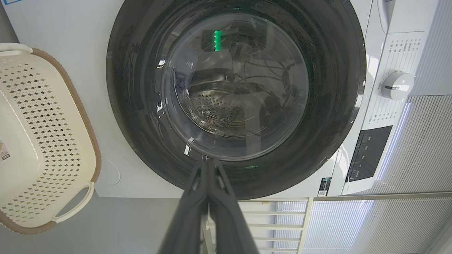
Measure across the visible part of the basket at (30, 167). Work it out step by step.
True size ≈ 28.8 cm
Edges: (30, 48), (30, 233)
Size in the image = 233 - 48 = 185 px
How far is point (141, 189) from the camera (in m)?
0.527
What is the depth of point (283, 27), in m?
0.315
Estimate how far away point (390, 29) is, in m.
0.301
